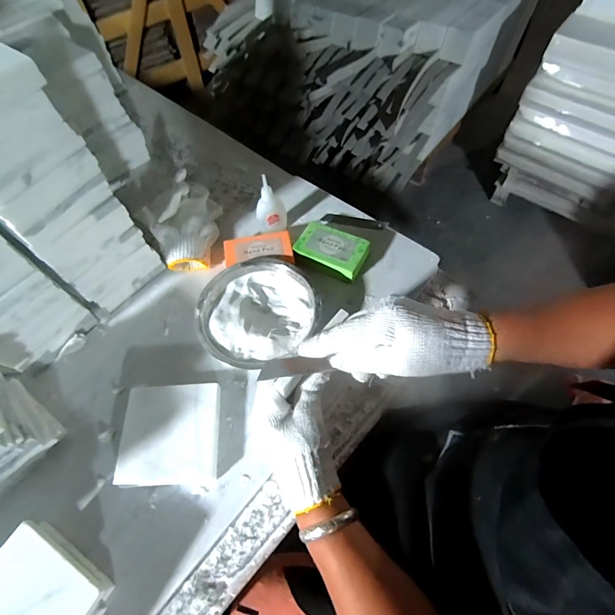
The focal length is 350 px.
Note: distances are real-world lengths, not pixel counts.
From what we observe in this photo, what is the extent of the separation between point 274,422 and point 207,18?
2.479m

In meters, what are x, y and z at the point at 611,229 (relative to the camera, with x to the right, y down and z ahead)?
(1.161, -0.299, 1.343)

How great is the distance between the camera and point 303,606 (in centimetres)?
34.4

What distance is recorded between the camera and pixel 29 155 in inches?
11.92

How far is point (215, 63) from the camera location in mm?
1666

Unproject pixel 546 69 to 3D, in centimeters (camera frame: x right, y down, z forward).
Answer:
(81.8, -81.4, 120.5)

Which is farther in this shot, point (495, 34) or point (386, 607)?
point (495, 34)

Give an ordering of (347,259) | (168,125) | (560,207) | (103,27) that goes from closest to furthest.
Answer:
(347,259), (168,125), (560,207), (103,27)

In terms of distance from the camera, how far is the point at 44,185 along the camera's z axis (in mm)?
326

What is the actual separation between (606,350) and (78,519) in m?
0.529

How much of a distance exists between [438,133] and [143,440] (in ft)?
5.197

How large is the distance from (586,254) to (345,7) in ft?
4.481

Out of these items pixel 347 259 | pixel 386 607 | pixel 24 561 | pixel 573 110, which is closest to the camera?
pixel 386 607

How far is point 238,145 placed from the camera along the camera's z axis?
0.669m

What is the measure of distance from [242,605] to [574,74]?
1.648 meters

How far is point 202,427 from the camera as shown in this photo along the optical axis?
379mm

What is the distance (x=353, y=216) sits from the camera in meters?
0.553

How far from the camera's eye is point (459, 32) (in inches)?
51.82

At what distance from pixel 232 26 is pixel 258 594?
195.8 cm

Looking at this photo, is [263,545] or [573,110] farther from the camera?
[573,110]

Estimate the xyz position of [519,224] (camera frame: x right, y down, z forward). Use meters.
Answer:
(0.928, -0.363, 1.540)

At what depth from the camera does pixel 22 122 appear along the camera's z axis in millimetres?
284

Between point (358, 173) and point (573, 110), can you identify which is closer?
point (573, 110)
